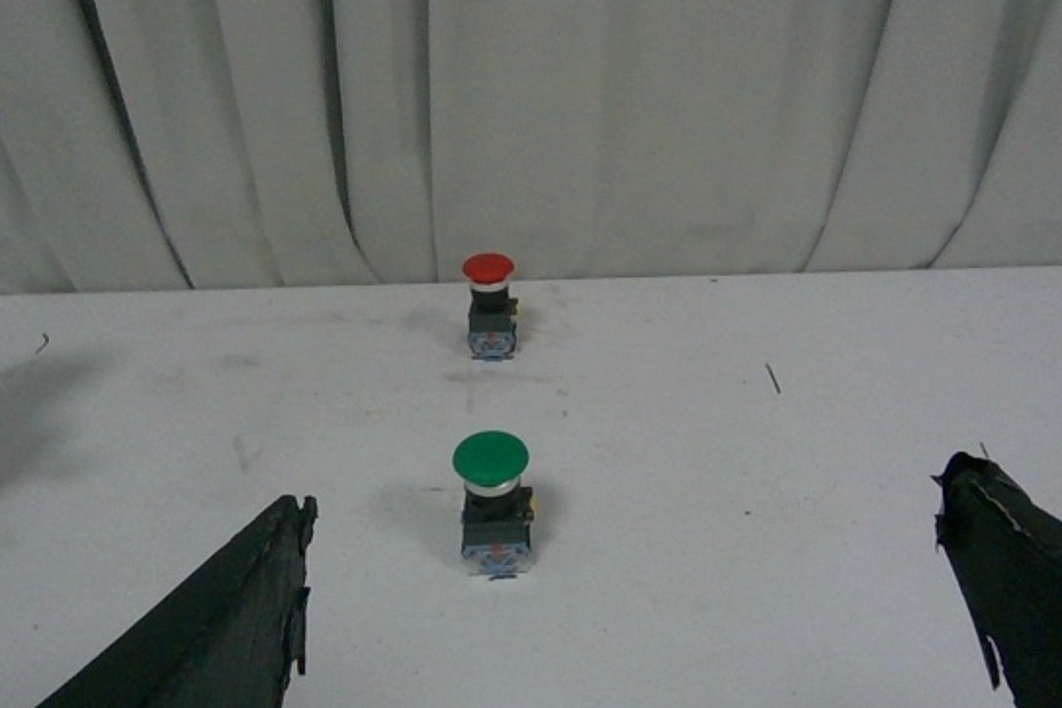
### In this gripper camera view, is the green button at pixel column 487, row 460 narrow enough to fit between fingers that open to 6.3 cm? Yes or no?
Yes

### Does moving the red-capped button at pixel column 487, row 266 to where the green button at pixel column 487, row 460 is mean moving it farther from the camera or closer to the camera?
closer

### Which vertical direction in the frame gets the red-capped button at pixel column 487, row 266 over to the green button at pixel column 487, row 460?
down

